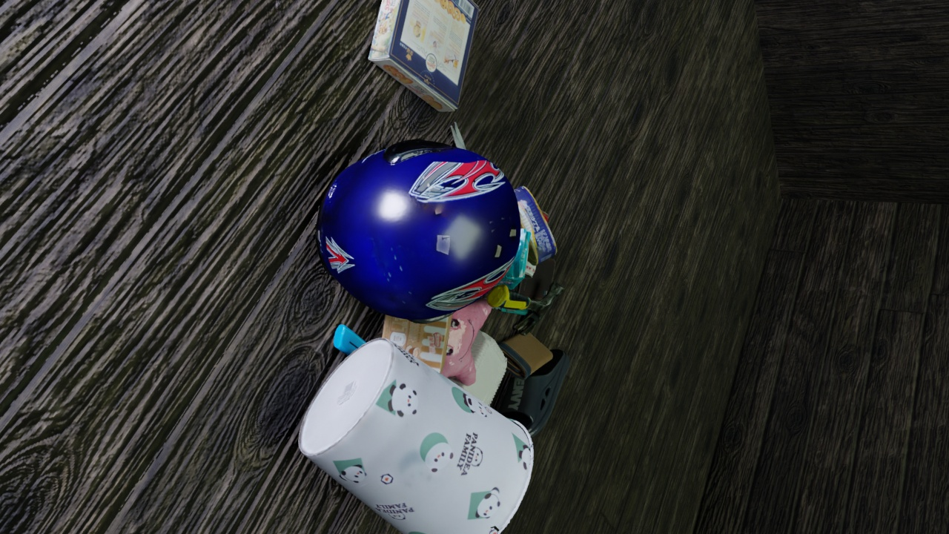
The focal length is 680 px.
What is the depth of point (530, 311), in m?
1.257
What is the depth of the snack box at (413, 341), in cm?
103.6
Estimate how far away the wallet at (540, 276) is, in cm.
143.0
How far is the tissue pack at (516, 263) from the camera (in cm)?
124.9
